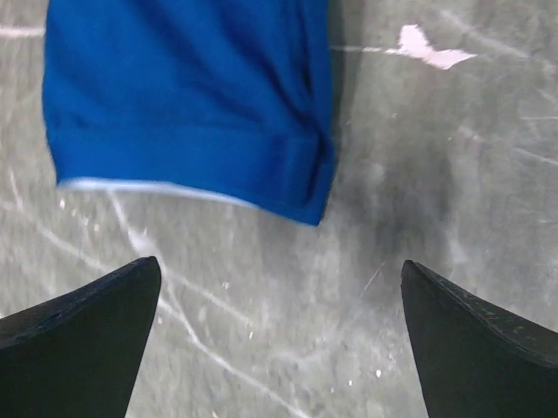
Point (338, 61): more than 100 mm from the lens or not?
yes
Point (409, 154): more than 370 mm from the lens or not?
no
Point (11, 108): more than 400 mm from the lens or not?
no
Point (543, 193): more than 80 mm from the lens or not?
yes
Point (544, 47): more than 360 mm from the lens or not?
no
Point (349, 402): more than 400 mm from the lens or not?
no
